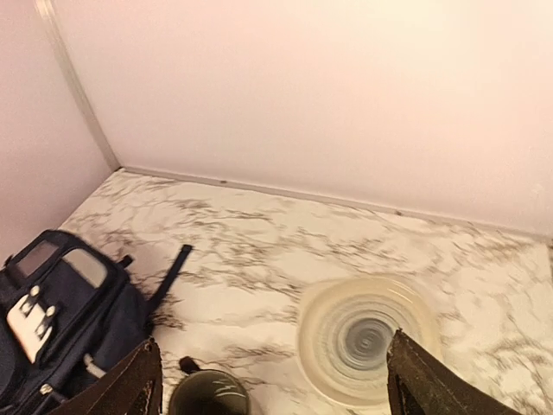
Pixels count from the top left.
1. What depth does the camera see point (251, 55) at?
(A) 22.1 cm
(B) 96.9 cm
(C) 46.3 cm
(C)
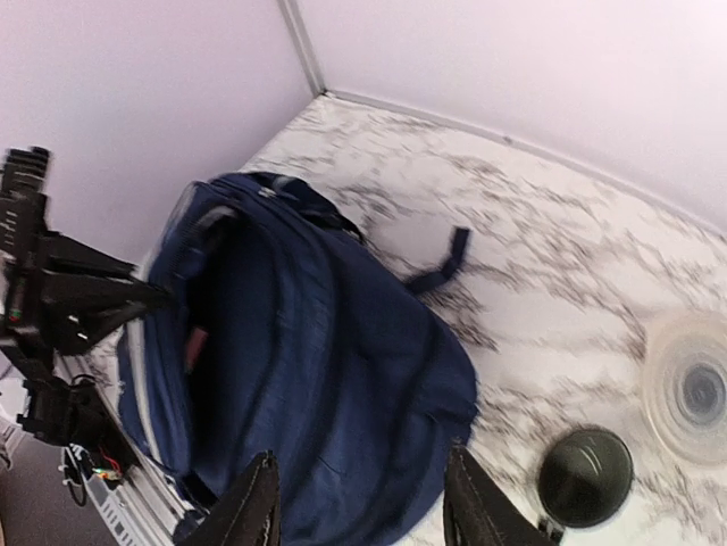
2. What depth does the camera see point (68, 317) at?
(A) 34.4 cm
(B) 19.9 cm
(B)
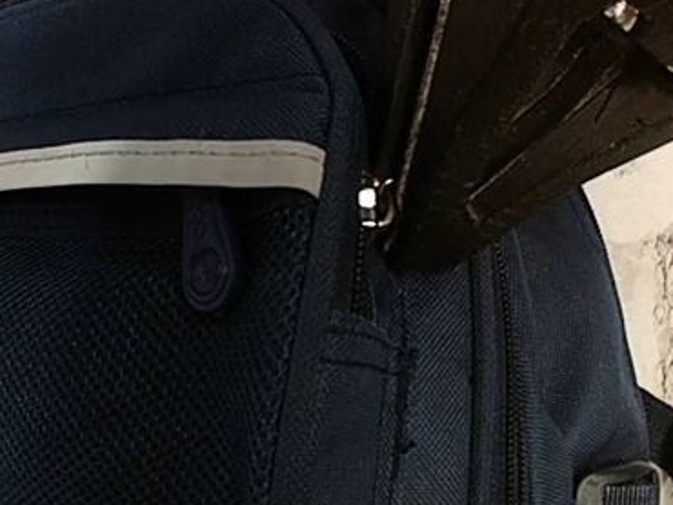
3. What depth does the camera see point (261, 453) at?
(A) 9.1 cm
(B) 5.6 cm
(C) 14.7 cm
(A)
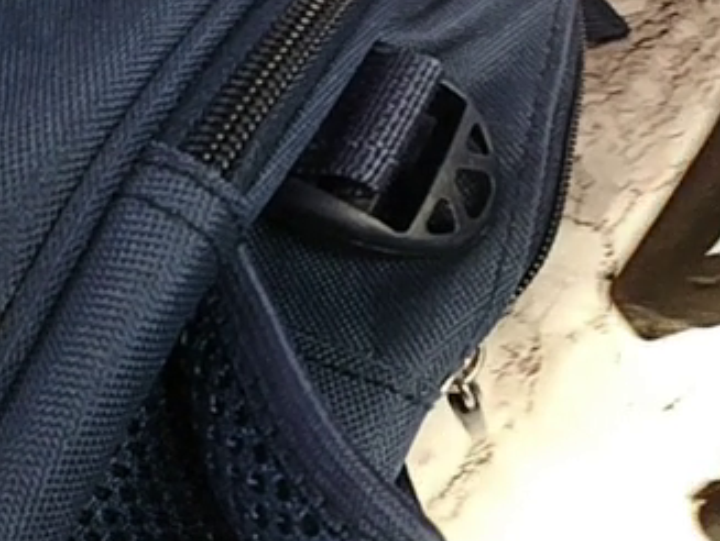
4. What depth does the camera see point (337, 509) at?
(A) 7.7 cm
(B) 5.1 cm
(A)
